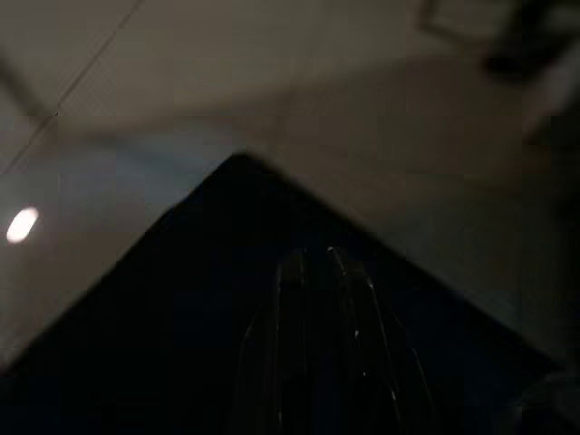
In this picture, how far from the camera is the surface at x=548, y=20 (mm)? A rough figure will do. Tell me briefly.
942 millimetres, roughly.
What's the depth of the surface at x=541, y=191 in this frame (mm)? A rough figure will do. Tell me briefly.
Estimated at 880 millimetres.
What distance is the surface at x=165, y=148 from the camera at (mm)? A rough figure will do. Tell me briefly.
Roughly 922 millimetres from the viewpoint.
How far back from the lens is the surface at x=338, y=97 (mm)? A rough figure will do. Tell me briefly.
It's roughly 989 millimetres from the lens.
